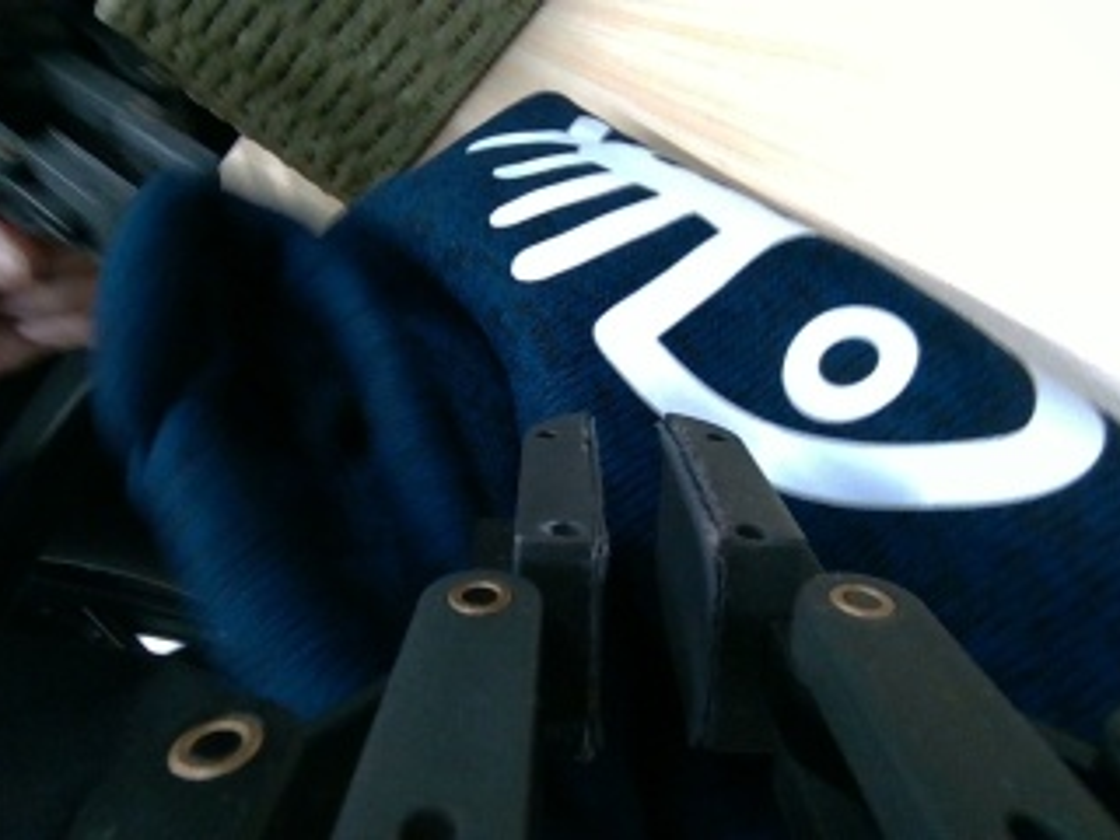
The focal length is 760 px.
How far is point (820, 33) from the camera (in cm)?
20.8
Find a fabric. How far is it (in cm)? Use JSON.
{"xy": [551, 278], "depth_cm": 18.1}
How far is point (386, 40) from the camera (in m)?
0.30
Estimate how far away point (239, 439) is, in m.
0.15
